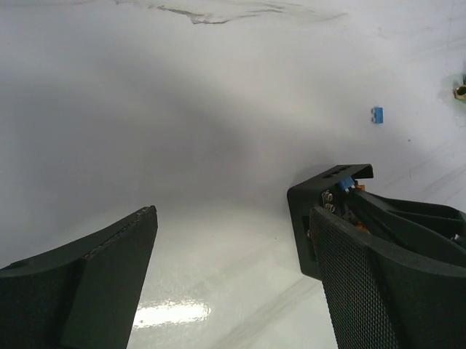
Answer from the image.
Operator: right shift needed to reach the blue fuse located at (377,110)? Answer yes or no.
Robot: Yes
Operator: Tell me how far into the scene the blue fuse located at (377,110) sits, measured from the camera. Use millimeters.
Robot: 334
